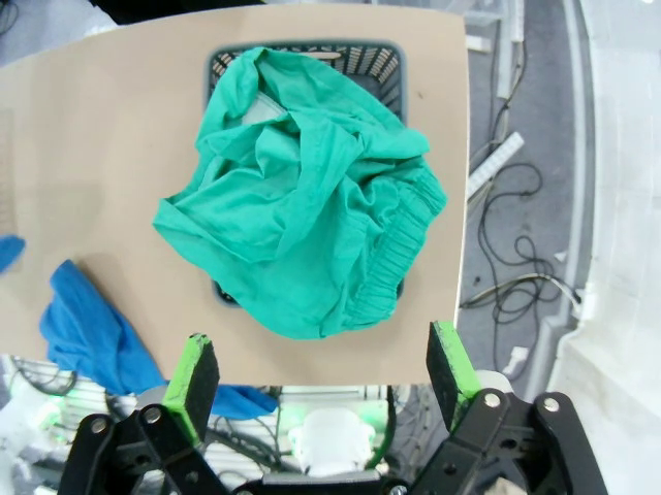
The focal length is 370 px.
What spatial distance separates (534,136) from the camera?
1.375 meters

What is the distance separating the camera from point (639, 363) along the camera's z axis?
1013 millimetres

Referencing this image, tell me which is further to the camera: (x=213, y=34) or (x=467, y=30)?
(x=467, y=30)

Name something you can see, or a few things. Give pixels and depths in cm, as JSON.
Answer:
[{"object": "green garment", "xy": [301, 228], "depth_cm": 28.0}]

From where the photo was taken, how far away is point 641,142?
40.18 inches

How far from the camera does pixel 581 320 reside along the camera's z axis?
4.660 ft

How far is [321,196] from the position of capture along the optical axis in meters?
0.272

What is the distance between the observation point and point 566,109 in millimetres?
1341

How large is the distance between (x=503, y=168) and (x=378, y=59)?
1.205 meters

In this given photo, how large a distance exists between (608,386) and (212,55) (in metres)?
1.577

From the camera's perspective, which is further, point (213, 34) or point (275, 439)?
point (275, 439)

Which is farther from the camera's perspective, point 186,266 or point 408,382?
point 408,382

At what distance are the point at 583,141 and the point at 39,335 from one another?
1.974 m

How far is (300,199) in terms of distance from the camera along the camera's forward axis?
259mm

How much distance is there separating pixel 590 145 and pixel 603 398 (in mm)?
1067

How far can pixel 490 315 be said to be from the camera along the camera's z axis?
154.0 cm

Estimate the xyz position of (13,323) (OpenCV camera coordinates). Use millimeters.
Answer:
(-647, 136, 564)

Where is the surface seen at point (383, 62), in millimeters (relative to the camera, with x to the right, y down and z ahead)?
(66, -240, 419)
